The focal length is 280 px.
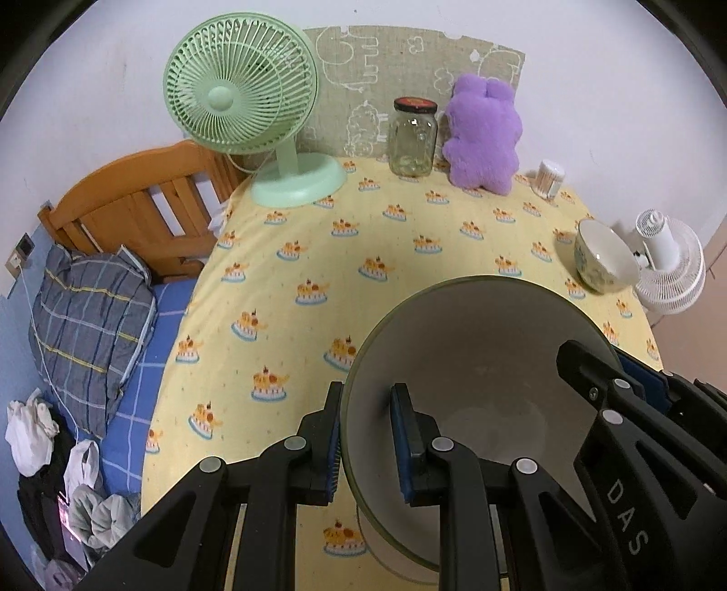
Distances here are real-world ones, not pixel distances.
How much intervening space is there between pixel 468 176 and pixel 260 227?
1.142 ft

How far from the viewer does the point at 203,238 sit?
25.67 inches

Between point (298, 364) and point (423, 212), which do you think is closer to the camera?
point (298, 364)

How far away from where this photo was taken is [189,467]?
0.207 metres

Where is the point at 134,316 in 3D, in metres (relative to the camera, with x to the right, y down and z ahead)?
(-0.649, -0.004, 0.584)

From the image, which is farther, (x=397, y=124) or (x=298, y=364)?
(x=397, y=124)

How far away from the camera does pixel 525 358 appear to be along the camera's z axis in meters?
0.131

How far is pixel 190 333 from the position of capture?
28.3cm

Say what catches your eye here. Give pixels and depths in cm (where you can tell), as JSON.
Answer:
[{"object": "blue checked sheet", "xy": [136, 395], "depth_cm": 53.4}, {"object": "plaid pillow", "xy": [91, 313]}, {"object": "wooden bed headboard", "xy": [132, 200]}]

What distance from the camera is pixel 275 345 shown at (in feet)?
0.921

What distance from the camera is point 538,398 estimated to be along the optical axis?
0.414 ft

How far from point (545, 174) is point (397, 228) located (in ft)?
1.102

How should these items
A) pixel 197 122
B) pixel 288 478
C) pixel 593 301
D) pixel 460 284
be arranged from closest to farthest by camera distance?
pixel 288 478 < pixel 460 284 < pixel 197 122 < pixel 593 301

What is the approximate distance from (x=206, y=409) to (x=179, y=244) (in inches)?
25.67

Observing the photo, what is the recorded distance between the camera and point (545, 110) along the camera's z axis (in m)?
0.349

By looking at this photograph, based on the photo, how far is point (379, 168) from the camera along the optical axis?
462 mm

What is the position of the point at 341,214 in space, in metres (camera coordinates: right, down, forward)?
(-0.037, -0.150, 0.388)

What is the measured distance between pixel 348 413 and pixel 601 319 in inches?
15.49
